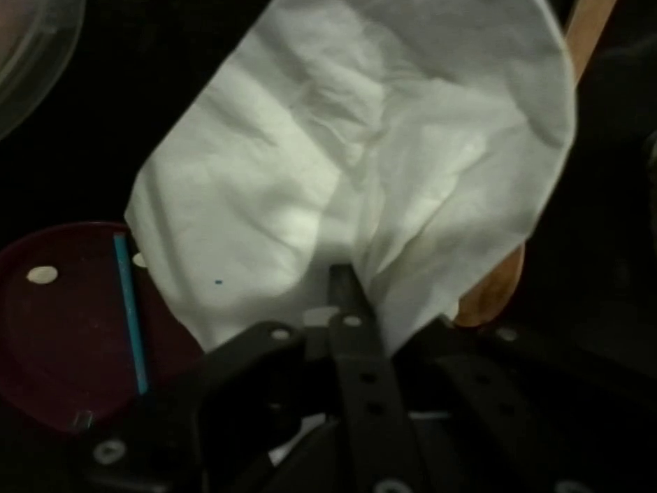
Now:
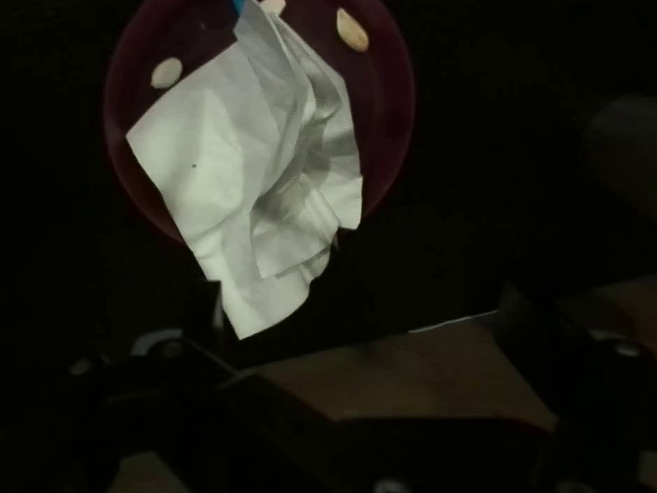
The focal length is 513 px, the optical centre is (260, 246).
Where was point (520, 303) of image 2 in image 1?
on the gripper
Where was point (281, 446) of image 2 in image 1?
on the gripper
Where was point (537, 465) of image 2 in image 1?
on the gripper
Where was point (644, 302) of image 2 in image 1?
out of view
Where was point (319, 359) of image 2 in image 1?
out of view
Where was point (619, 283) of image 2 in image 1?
out of view
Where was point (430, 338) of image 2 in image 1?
out of view
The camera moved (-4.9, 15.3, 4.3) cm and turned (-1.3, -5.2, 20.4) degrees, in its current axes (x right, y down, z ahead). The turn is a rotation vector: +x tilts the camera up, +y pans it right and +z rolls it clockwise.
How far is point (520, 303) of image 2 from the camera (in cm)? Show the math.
Match in image 1: it moves with the camera, so can't triangulate
Estimated depth ≈ 14.8 cm
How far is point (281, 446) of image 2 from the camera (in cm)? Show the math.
Match in image 1: it moves with the camera, so can't triangulate
Estimated depth ≈ 8.0 cm
